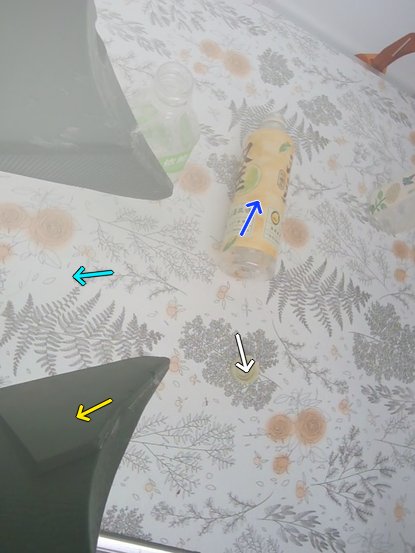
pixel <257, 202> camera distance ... 37 centimeters
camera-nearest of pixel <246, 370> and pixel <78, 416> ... pixel <78, 416>
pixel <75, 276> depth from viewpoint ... 35 centimeters
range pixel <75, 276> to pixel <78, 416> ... 29 centimeters
